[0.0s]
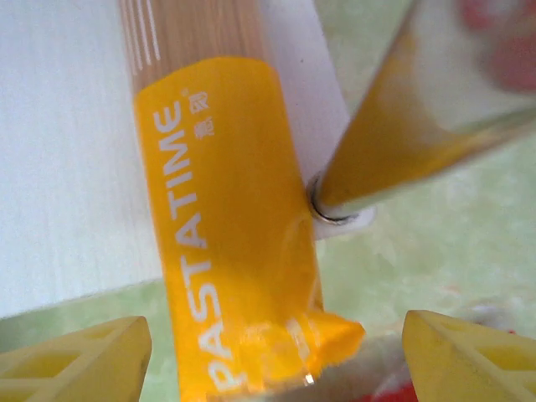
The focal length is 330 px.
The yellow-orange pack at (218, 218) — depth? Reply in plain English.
Somewhere near 139 millimeters.

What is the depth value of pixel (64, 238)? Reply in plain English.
Close to 177 millimeters.

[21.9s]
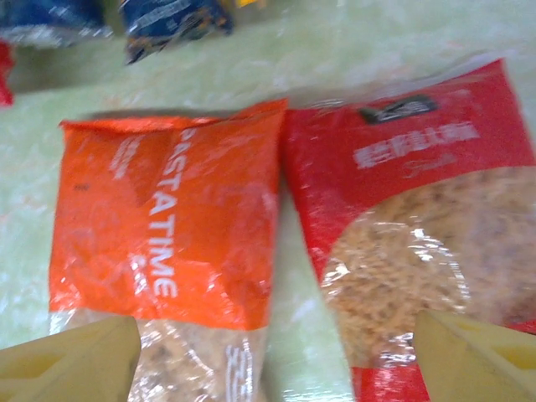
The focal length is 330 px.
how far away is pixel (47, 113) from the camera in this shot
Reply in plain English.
Roughly 301 millimeters.

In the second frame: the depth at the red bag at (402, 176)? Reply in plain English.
Close to 194 millimeters.

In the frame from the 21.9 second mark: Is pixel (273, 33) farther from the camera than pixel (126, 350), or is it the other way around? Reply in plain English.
It would be pixel (273, 33).

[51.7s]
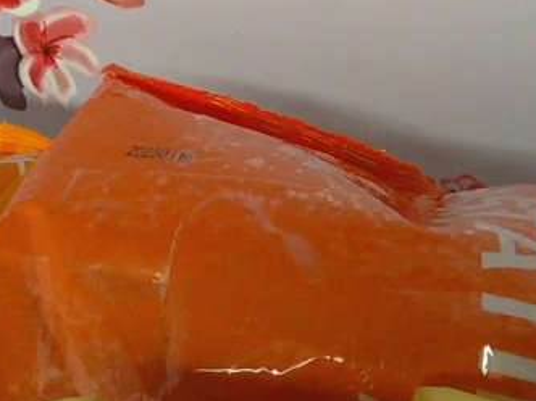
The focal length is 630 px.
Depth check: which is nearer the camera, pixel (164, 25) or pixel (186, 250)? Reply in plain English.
Pixel (186, 250) is nearer.

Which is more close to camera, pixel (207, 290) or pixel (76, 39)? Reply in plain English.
It's pixel (207, 290).

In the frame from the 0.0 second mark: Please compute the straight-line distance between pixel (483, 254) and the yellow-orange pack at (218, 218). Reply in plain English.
200 millimeters or so.

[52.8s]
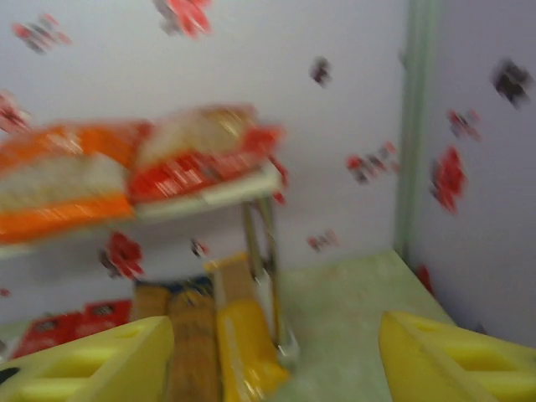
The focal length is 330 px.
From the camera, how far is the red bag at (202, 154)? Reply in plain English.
The red bag at (202, 154) sits about 325 millimeters away.

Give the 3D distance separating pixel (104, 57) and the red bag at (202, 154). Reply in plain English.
approx 319 millimeters

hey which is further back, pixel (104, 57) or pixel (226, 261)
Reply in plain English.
It's pixel (226, 261).

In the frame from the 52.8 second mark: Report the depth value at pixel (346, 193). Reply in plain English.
Somewhere near 677 millimeters.

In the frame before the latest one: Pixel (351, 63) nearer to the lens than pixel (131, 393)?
no

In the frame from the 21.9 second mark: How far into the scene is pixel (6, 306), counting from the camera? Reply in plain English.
273 millimeters, roughly.

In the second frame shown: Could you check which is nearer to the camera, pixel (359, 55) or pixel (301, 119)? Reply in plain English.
Going with pixel (301, 119).

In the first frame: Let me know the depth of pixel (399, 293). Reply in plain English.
Its depth is about 229 millimeters.

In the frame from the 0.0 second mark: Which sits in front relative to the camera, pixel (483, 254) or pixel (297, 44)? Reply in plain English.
Pixel (297, 44), by the look of it.

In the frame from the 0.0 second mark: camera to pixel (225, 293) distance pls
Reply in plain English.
That's 134 millimeters.

